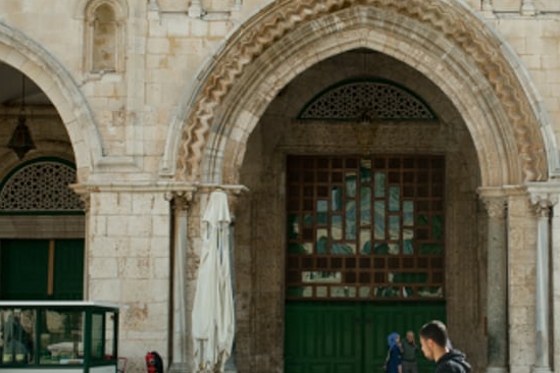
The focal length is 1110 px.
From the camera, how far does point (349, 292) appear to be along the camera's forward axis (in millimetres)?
18068

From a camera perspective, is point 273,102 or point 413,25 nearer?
point 413,25

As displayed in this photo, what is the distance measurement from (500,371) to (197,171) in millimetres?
4794

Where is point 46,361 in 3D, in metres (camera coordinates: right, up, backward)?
(-2.22, -1.67, -10.89)

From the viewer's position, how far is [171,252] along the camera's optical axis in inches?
577

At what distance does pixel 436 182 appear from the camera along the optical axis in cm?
1830

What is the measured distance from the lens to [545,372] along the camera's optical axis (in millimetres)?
13955

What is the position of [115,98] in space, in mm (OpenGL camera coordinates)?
(-2136, 1154, -14825)

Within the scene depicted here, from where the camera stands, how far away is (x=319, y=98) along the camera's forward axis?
1851cm

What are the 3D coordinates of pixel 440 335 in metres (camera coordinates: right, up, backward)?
(0.83, -0.78, -5.75)

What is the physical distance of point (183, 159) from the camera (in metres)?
14.7

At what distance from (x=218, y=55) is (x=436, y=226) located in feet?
17.7

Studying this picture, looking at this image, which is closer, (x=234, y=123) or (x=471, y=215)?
(x=234, y=123)

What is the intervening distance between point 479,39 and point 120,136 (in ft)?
16.0

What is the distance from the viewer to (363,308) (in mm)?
17986

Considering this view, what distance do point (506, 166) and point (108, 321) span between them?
5.59 metres

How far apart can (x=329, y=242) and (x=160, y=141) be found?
4.47 metres

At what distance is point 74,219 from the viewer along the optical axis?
1888 centimetres

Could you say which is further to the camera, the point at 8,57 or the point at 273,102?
the point at 273,102

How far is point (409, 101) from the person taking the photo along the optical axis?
18441mm

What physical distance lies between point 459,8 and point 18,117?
7512mm
